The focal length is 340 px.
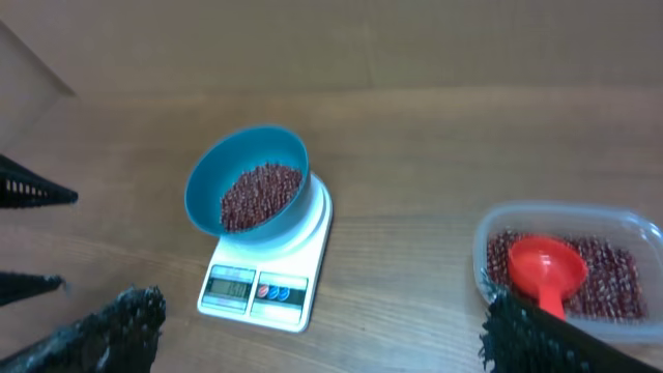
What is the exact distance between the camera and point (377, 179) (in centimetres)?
49.7

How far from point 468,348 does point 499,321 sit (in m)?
0.304

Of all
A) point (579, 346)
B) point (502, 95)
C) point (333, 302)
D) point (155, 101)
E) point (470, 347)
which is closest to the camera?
point (579, 346)

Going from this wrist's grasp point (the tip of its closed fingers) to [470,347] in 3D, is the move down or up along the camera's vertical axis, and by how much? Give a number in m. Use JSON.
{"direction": "down", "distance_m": 0.134}

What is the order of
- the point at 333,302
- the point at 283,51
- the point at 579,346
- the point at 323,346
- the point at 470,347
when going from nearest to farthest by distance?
the point at 579,346
the point at 470,347
the point at 323,346
the point at 333,302
the point at 283,51

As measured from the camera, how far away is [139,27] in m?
0.642

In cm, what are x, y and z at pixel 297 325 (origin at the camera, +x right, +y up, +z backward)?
(-3.6, -16.4, -38.9)

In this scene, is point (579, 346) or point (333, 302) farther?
point (333, 302)

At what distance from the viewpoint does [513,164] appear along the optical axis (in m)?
0.457

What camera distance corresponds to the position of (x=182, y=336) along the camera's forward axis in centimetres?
43.1

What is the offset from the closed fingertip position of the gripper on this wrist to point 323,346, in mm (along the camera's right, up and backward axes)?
(-5, -150, -288)

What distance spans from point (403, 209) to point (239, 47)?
426mm

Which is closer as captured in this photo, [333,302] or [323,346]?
[323,346]

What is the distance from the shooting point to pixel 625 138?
0.438 meters

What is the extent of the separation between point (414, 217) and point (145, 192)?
0.474 meters

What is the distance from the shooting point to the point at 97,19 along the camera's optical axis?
65.2cm

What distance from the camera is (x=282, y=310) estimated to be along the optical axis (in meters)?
0.401

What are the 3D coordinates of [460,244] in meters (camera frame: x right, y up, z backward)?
(0.162, -0.072, -0.411)

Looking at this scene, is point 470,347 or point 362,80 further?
point 362,80

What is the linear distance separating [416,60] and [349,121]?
148 mm

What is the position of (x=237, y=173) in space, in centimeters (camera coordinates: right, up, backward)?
(-13.5, 1.7, -50.0)

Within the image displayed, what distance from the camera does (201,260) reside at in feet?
1.610

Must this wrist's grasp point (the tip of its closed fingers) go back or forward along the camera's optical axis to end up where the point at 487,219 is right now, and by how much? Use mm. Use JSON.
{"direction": "forward", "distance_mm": 250}

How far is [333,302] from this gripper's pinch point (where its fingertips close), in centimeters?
33.3

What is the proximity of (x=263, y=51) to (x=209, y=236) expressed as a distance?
0.345 metres

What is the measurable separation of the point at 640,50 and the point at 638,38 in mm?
20

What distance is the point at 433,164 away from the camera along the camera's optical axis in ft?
1.603
